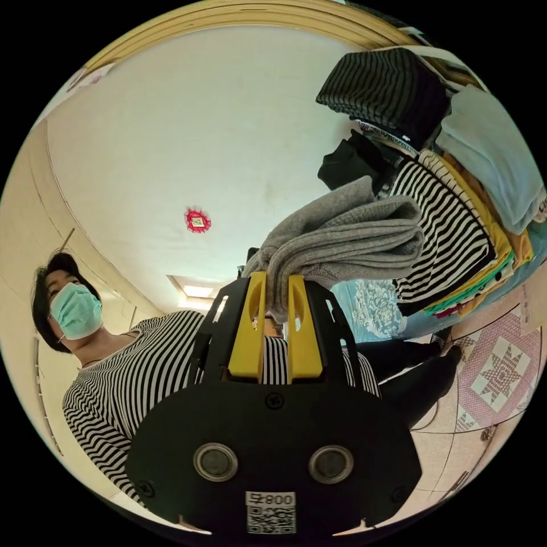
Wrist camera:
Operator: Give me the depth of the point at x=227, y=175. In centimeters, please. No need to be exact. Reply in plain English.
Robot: Seen from the camera, the point at x=227, y=175 lies at a depth of 99 cm.
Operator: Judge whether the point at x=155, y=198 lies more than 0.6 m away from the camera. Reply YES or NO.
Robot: YES
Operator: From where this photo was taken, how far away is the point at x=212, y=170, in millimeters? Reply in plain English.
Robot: The point at x=212, y=170 has a depth from the camera of 947 mm.
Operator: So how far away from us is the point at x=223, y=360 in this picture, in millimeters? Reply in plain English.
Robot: From the viewpoint of this photo, the point at x=223, y=360 is 61 mm away.
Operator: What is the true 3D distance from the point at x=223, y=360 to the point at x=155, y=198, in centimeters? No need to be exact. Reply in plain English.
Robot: Between the point at x=223, y=360 and the point at x=155, y=198, the distance is 161 cm.
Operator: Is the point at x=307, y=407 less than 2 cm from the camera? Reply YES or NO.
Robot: NO
